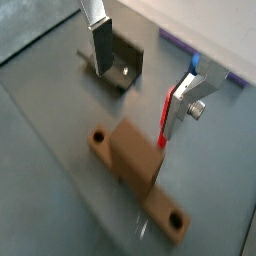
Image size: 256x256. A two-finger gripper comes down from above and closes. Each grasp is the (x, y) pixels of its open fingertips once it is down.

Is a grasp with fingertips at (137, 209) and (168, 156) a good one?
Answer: Yes

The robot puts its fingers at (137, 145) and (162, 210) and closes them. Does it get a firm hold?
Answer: No

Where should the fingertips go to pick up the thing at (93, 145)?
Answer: [[113, 180], [142, 130]]

